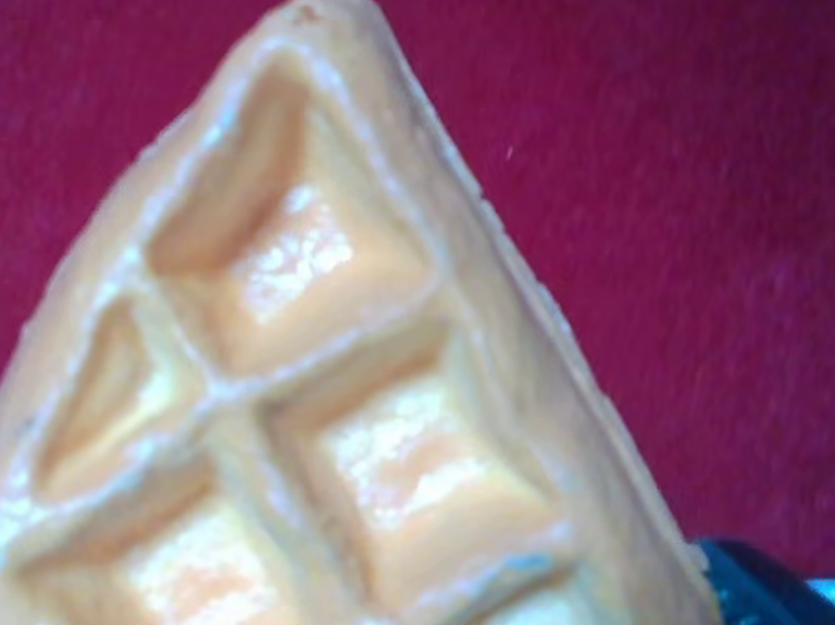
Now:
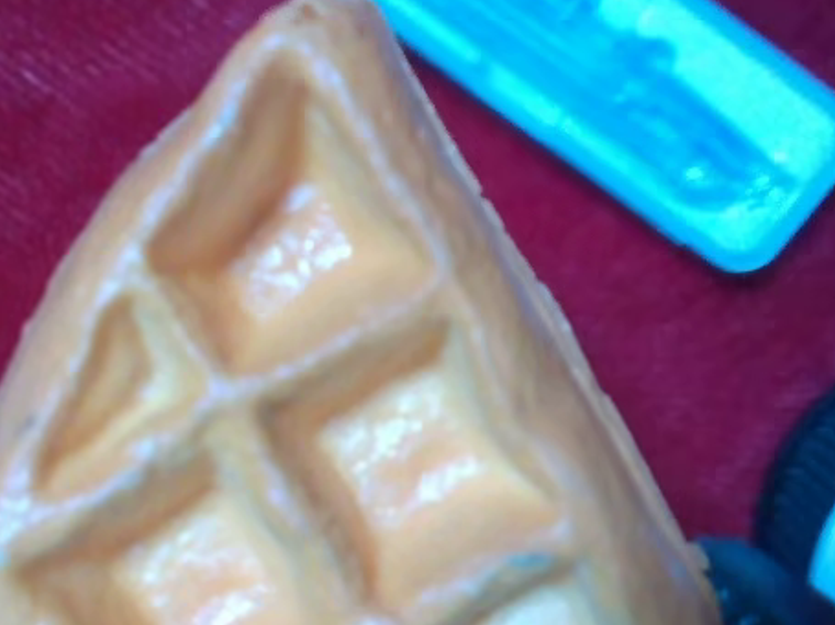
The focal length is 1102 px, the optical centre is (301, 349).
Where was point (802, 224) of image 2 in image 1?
out of view
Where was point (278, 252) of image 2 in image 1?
moved
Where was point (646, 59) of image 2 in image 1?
out of view
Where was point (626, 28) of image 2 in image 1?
out of view
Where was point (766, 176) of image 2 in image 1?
out of view
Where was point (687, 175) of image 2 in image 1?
out of view
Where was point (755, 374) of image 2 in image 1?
out of view
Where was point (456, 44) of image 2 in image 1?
out of view
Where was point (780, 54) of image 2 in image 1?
out of view
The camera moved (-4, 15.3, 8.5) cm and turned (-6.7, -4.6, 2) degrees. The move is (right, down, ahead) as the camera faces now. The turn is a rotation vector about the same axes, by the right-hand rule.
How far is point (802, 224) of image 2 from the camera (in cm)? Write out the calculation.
Same point in image 1: out of view, so can't triangulate
Depth ≈ 21.3 cm
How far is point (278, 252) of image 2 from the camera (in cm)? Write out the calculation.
Same point in image 1: it moved, so can't triangulate
Depth ≈ 9.1 cm
